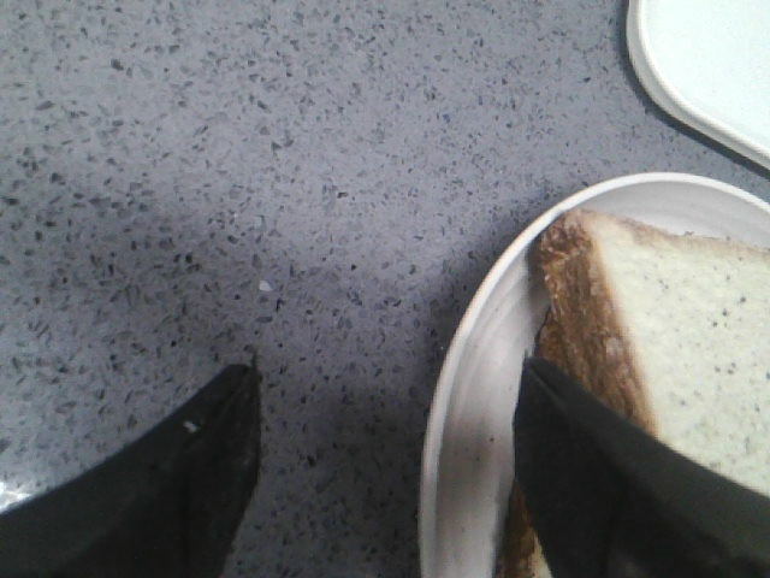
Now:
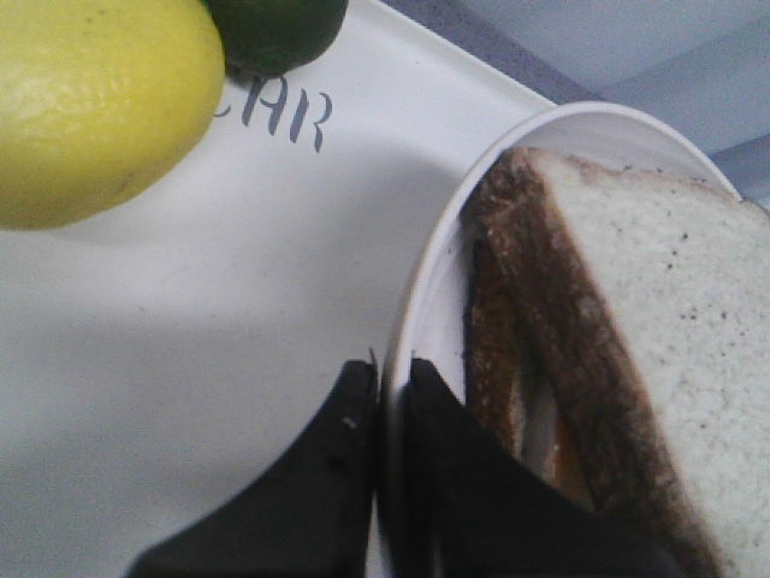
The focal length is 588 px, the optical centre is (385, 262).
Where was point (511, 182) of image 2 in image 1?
moved
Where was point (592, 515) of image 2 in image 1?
on the gripper
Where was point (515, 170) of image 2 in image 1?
moved
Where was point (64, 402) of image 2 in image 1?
out of view
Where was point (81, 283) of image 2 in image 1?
out of view
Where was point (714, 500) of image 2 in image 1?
out of view
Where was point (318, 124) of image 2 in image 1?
out of view
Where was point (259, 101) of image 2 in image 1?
out of view
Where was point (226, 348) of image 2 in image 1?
out of view
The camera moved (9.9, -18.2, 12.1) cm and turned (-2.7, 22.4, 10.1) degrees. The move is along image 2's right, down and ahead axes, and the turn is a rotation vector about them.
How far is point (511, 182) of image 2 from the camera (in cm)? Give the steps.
In image 1: it moved, so can't triangulate
Depth ≈ 14.0 cm
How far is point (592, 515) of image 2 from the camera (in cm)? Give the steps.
In image 1: it moves with the camera, so can't triangulate
Depth ≈ 6.1 cm
